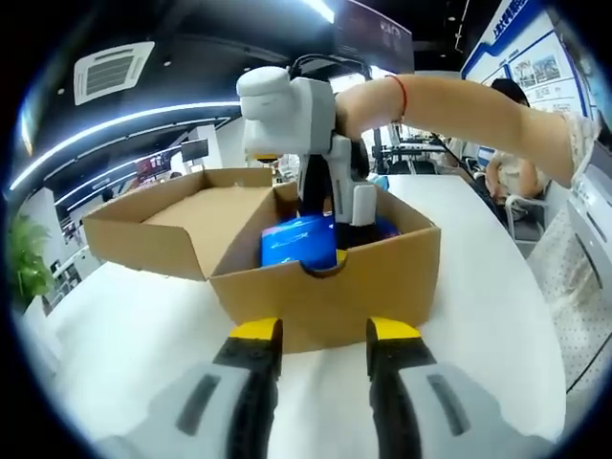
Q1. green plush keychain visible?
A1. no

